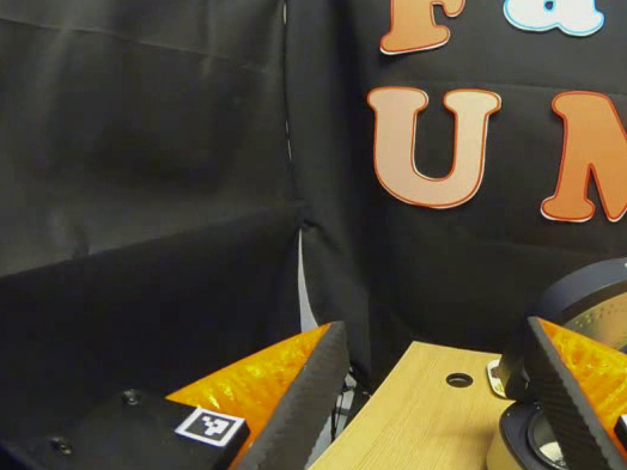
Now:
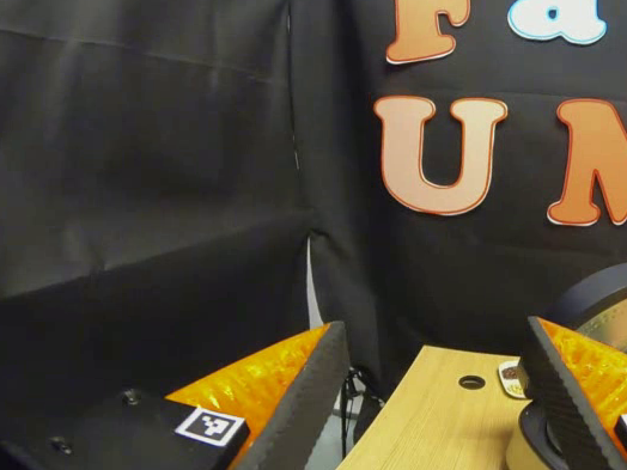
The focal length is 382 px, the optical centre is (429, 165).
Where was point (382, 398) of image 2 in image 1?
[369, 394]
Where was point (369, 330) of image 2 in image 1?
[360, 325]
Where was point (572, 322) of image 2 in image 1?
[559, 320]
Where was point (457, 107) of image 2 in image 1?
[451, 98]
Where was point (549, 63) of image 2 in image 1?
[545, 55]
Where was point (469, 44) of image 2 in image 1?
[464, 35]
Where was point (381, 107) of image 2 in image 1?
[374, 97]
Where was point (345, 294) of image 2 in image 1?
[336, 288]
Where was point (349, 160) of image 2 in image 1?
[342, 152]
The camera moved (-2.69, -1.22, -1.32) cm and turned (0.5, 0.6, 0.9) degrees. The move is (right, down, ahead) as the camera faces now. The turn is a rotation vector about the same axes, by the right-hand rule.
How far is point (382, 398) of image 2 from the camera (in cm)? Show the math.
In image 1: (369, 394)
Lens distortion: too large to triangulate
Estimated depth ≈ 111.0 cm
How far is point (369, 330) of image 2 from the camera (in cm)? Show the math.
In image 1: (360, 325)
Lens distortion: too large to triangulate
Estimated depth ≈ 107.7 cm
